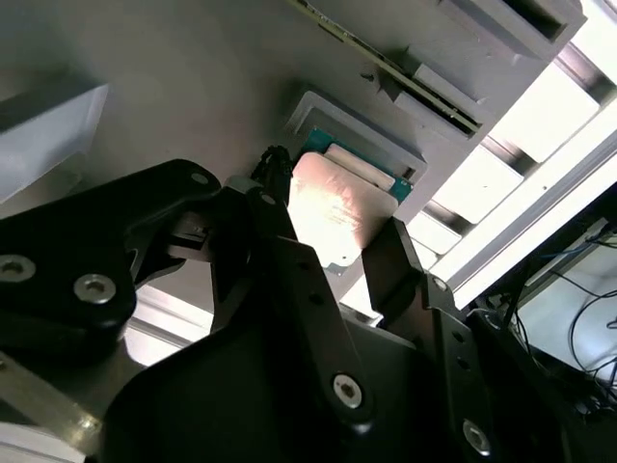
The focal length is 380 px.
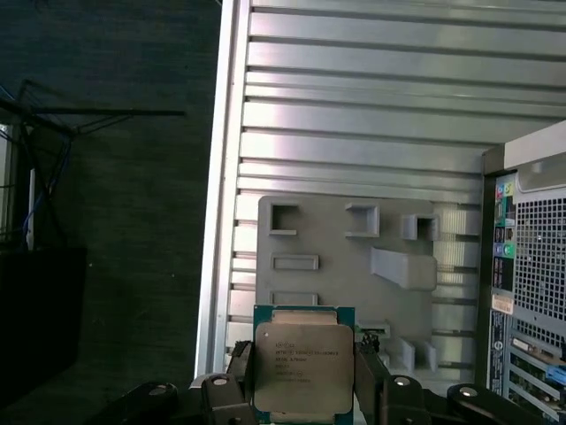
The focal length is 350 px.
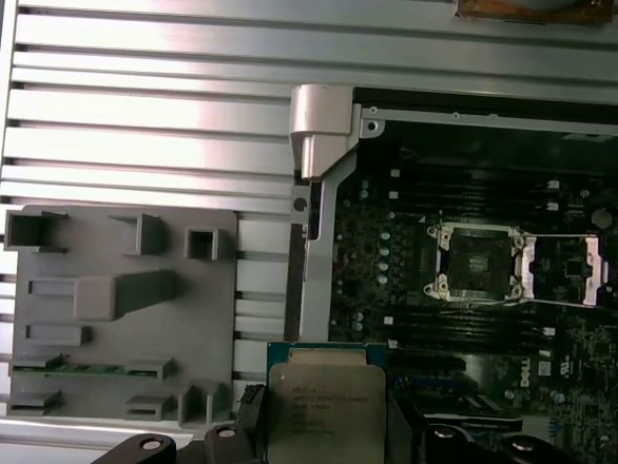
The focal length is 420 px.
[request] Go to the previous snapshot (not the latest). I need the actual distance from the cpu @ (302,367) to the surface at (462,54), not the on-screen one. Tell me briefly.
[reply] I get 462 mm.
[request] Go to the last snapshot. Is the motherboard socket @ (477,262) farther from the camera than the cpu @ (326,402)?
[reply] yes
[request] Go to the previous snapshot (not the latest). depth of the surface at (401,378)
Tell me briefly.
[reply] Its depth is about 114 mm.
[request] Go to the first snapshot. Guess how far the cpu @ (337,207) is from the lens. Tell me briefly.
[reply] 148 mm.
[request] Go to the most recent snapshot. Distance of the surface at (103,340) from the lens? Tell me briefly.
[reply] Around 404 mm.
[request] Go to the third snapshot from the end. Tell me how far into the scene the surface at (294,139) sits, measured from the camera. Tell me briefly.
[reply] It's 158 mm away.
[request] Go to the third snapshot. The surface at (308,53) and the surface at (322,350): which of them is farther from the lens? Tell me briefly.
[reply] The surface at (308,53) is the farther one.
